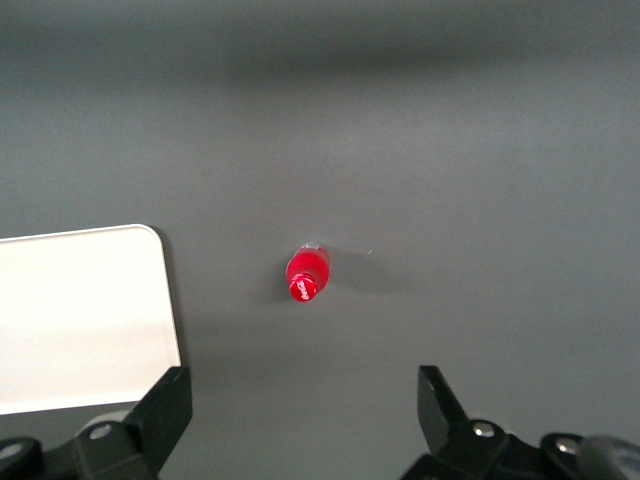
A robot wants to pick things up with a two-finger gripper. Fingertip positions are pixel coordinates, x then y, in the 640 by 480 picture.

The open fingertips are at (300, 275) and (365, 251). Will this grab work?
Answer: No

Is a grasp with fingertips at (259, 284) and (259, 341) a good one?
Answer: No

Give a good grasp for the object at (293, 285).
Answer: [[281, 269], [328, 282]]

